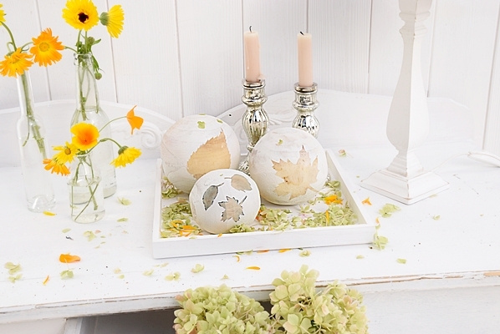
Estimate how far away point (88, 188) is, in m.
1.05
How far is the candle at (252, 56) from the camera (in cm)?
110.9
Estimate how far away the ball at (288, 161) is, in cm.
109.2
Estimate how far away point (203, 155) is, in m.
1.05
